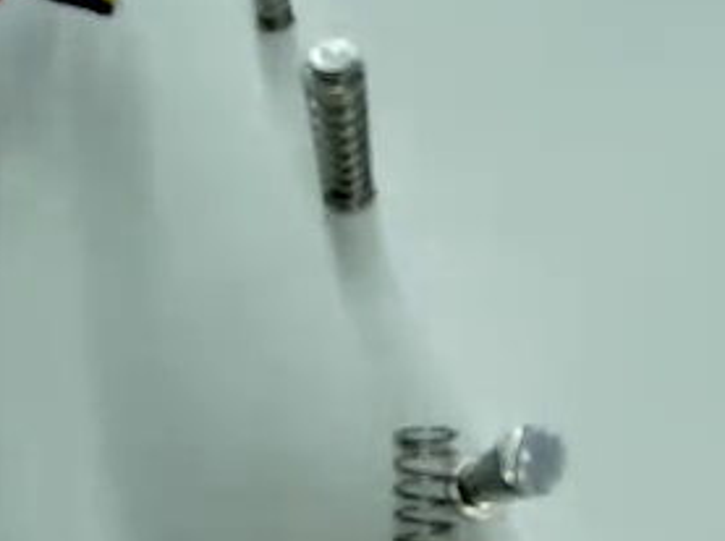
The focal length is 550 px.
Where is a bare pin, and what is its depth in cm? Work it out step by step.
Location: (506, 466)
Edges: (505, 435), (517, 500)
Size in pixels = √((517 − 505)² + (500 − 435)²) = 66 px
True size ≈ 1.0 cm
Depth = focal length × true size / size in pixels = 550 × 1.0 / 66 = 8.3 cm
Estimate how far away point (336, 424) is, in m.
0.14
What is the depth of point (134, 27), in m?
0.19
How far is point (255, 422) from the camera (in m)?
0.14
